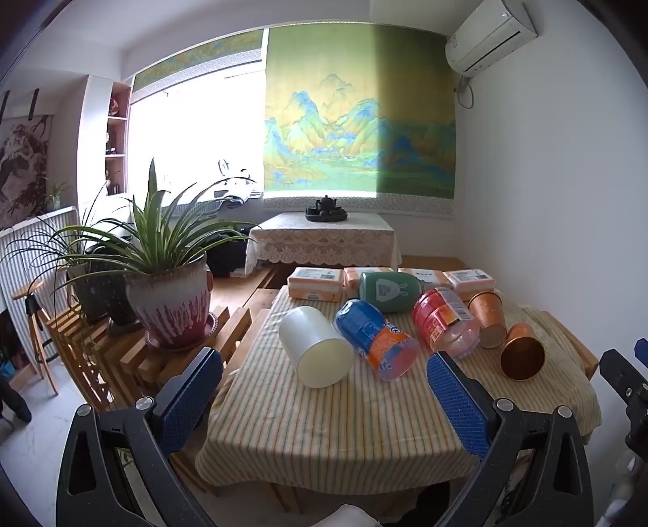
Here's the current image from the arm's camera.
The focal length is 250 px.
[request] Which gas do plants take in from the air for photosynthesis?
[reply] Plants take in carbon dioxide for photosynthesis.
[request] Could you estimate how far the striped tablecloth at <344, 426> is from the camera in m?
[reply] 0.23
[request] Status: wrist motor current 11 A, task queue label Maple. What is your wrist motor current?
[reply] My wrist motor current is 11 A.
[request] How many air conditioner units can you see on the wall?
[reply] There is one air conditioner unit.
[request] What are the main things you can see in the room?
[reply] Cups, small boxes, tables, a potted plant, landscape-print blinds, shelves
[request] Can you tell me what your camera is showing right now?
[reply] I see a bright room where my grippers face a cloth-covered table with assorted containers lying and standing on it.
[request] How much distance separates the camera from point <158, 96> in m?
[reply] 1.86
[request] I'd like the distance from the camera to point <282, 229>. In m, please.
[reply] 1.17
